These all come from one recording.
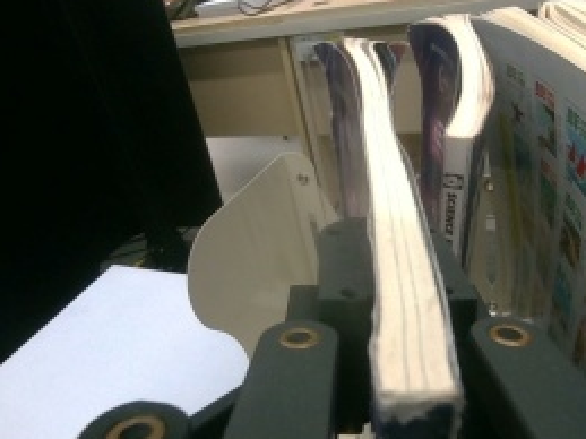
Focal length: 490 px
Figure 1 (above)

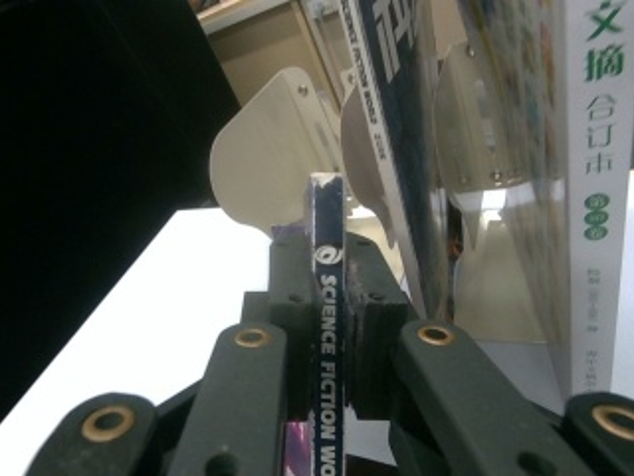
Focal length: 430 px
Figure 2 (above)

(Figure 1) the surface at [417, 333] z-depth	0.07 m.
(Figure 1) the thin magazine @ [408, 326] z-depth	0.07 m.
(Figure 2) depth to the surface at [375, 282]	0.08 m.
